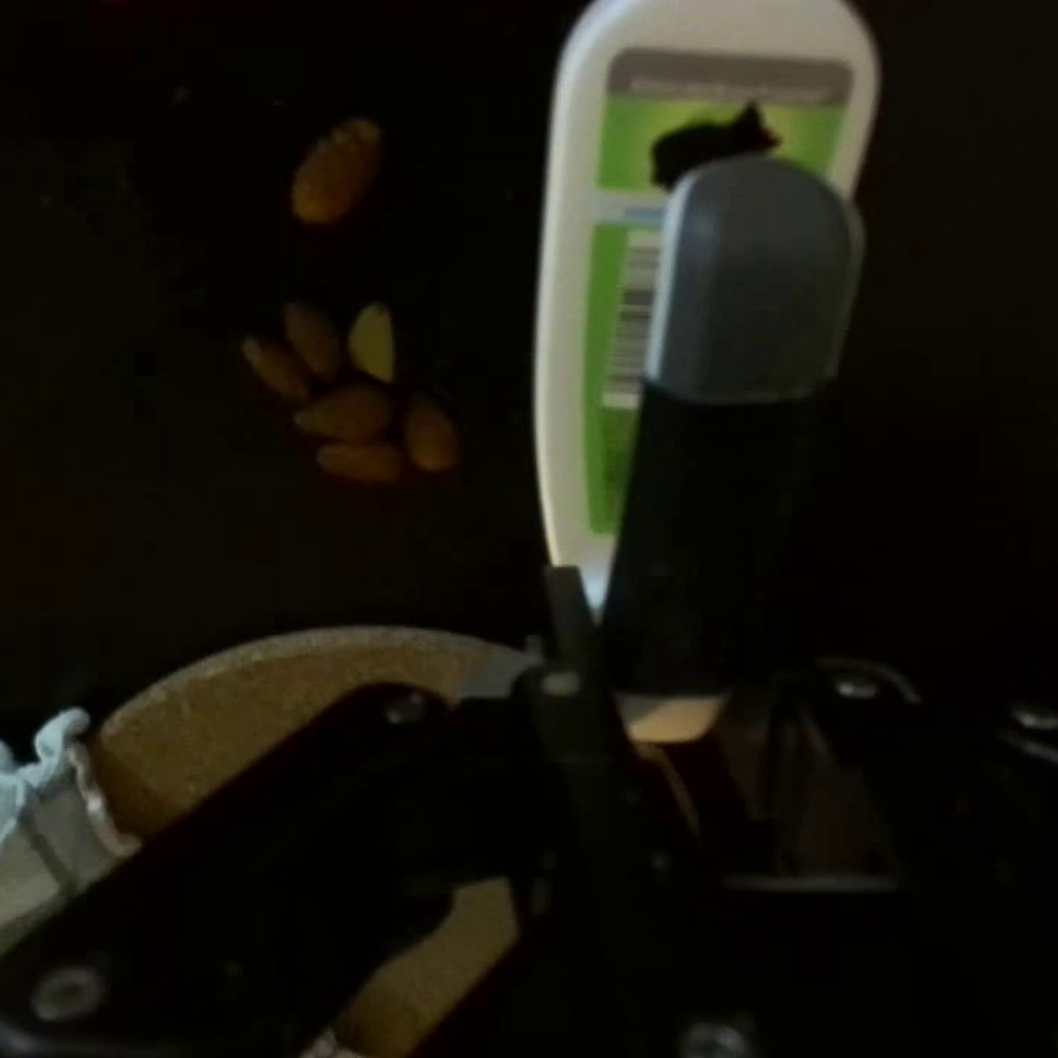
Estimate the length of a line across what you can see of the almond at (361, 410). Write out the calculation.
Actual size ≈ 1.8 cm
Edges: (313, 435), (390, 397)
Apparent size = √((390 − 313)² + (435 − 397)²) = 86 px
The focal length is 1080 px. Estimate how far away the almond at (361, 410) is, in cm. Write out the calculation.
Depth = focal length × actual size ÷ apparent size = 1080 × 1.8 ÷ 86 = 22.6 cm
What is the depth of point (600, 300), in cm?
15.2
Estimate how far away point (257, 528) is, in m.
0.243
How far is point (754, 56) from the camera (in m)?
0.136
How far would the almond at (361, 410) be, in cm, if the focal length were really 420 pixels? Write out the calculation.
Depth = focal length × actual size ÷ apparent size = 420 × 1.8 ÷ 86 = 8.8 cm
